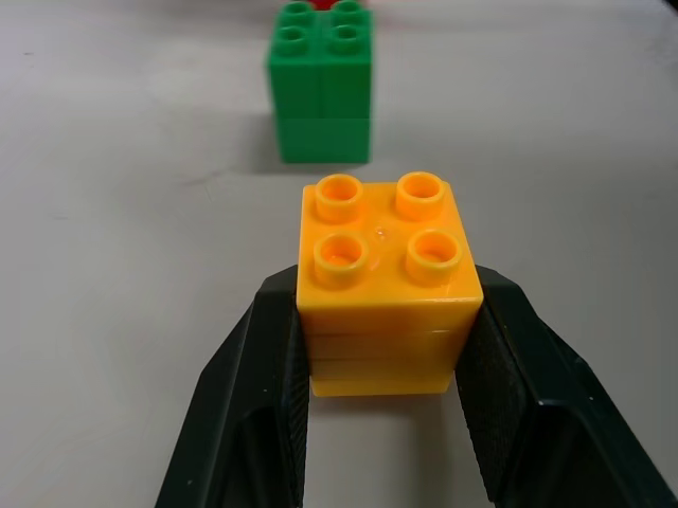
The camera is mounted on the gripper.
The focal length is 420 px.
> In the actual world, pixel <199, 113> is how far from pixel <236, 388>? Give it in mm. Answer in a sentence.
The distance is about 140 mm.
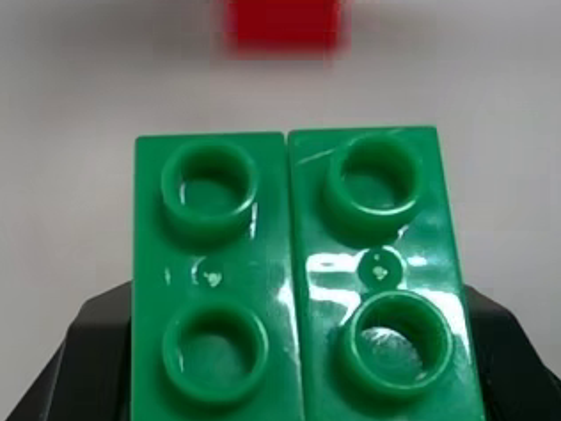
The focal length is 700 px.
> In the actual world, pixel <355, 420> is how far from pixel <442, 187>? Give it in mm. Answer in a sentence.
The distance is about 28 mm.
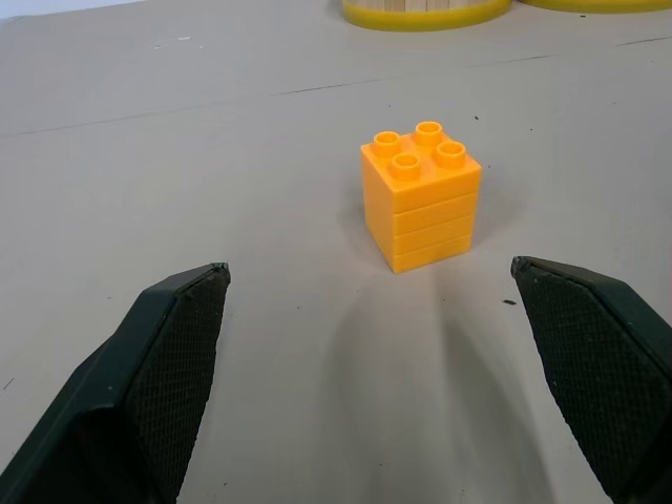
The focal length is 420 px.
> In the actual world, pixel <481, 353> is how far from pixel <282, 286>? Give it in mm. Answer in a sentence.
The distance is about 73 mm.
